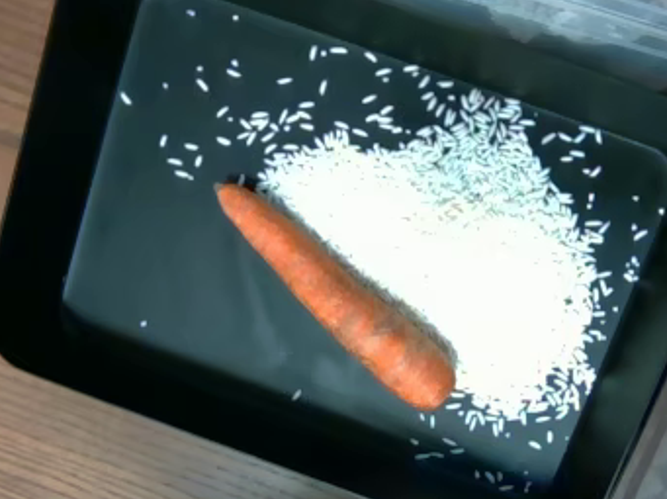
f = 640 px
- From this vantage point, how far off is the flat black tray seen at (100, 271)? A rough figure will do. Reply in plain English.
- I'd estimate 30cm.
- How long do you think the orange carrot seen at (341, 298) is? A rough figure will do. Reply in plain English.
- It measures roughly 14cm.
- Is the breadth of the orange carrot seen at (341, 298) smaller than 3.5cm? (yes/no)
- Yes
